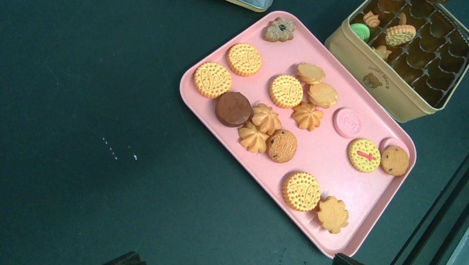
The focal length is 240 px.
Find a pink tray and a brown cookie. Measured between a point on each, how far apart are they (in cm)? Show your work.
Pink tray: pixel (365, 190), depth ≈ 32.6 cm
Brown cookie: pixel (282, 143), depth ≈ 29.9 cm
Difference across the image ≈ 13.6 cm
Depth difference = 32.6 - 29.9 = 2.7 cm
Total distance = sqrt(difference across the image^2 + depth difference^2) = sqrt(13.6^2 + 2.7^2) = 13.9 cm
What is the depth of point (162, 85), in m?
0.30
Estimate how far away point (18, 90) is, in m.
0.26
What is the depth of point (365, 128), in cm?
34.9
